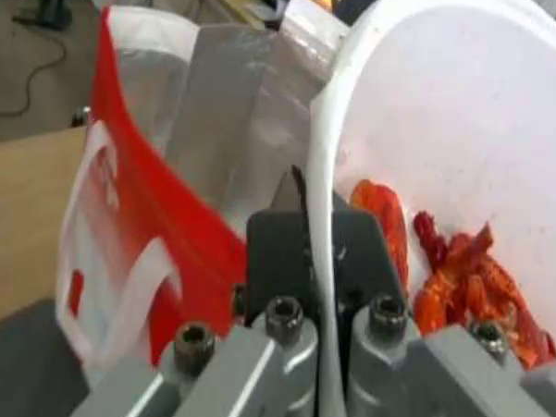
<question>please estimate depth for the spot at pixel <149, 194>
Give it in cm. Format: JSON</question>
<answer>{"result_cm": 28.0}</answer>
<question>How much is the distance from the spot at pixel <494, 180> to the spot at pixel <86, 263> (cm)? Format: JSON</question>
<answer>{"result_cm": 29.0}</answer>
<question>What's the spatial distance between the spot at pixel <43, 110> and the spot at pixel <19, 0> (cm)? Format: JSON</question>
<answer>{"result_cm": 97.3}</answer>
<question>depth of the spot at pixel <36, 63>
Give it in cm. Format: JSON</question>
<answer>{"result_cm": 238.8}</answer>
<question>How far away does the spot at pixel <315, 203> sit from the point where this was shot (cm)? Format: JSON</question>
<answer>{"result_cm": 11.9}</answer>
